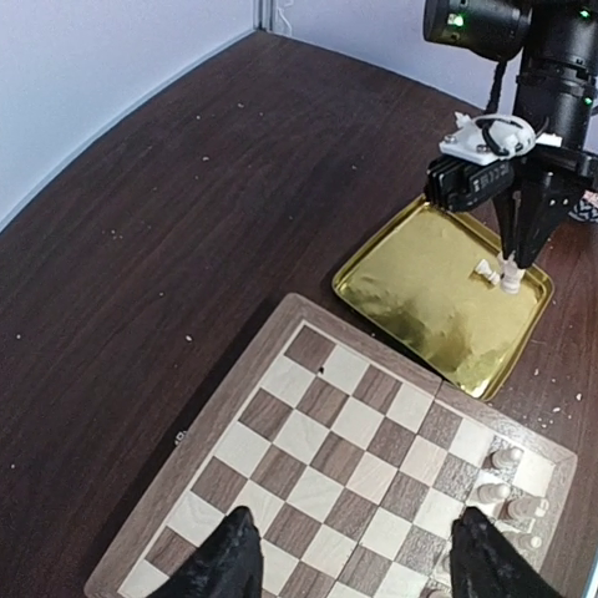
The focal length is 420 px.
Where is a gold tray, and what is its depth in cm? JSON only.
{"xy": [409, 280], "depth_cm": 39.7}
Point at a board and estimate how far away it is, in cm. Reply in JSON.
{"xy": [356, 455], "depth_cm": 28.9}
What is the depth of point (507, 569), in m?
0.063
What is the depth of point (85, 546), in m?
0.244
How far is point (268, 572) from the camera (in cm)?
24.1
